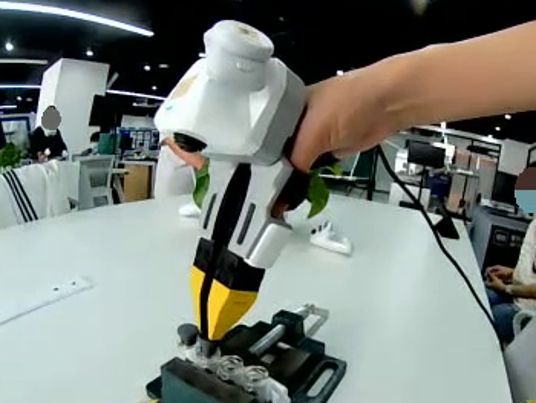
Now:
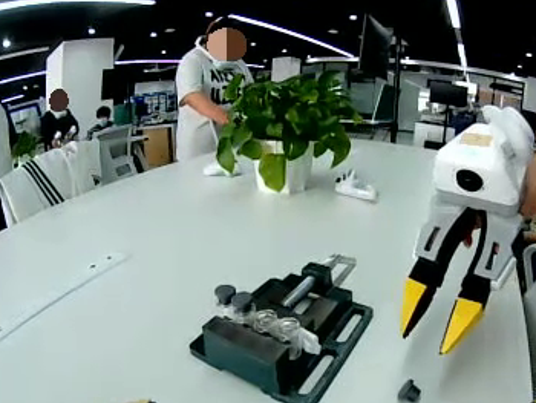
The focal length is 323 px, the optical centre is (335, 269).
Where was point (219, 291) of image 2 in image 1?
[182, 331]
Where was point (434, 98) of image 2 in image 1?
[411, 159]
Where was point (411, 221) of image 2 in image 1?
[386, 277]
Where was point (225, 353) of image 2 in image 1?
[185, 398]
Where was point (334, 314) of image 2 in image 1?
[305, 366]
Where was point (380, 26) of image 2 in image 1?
hidden
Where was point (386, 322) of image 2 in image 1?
[361, 378]
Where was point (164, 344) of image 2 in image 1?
[119, 378]
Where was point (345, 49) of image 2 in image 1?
hidden
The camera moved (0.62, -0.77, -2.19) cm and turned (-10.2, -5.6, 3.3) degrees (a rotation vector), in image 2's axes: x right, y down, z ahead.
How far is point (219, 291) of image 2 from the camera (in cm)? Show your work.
In image 1: (182, 331)
Lens distortion: too large to triangulate
Depth by eye: about 26.7 cm
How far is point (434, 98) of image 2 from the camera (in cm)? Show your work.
In image 1: (411, 159)
Lens distortion: too large to triangulate
Depth by eye: about 357.3 cm
